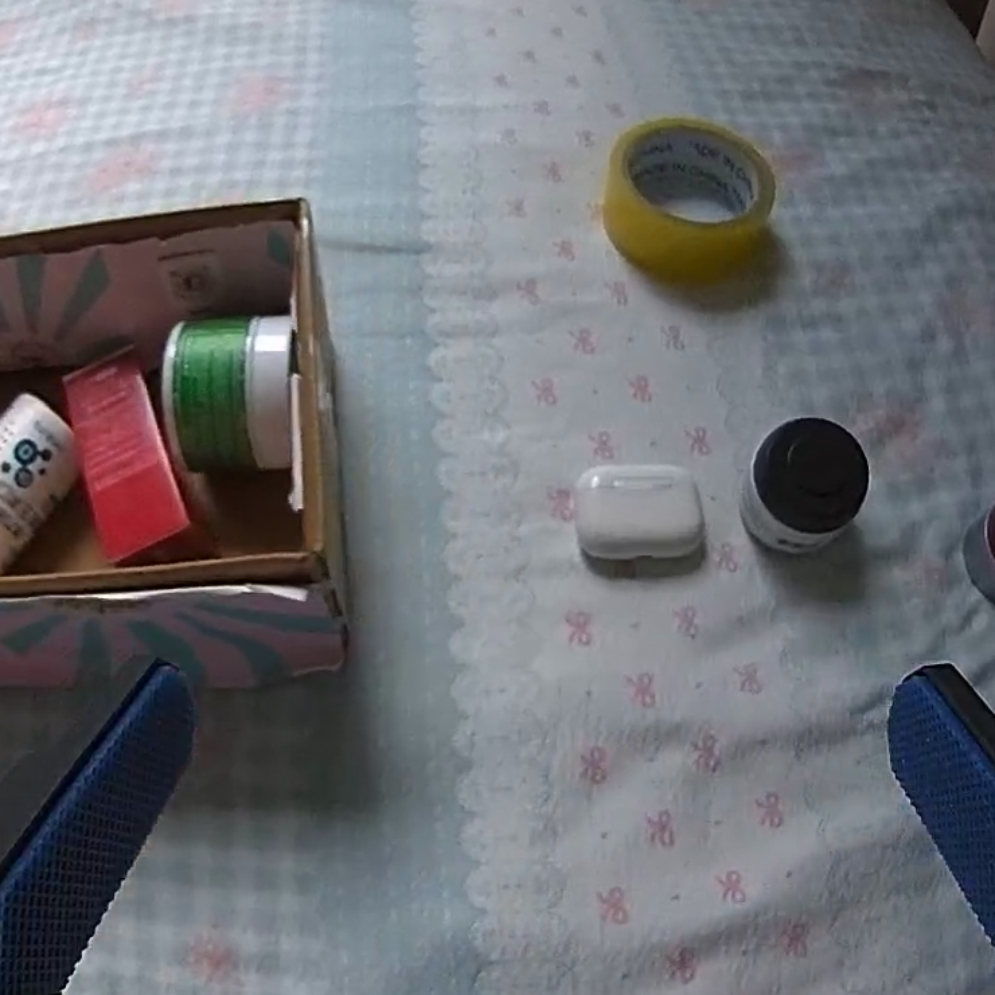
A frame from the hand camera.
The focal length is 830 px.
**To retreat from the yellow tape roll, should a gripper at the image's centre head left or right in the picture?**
left

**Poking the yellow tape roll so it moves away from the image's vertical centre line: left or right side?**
left

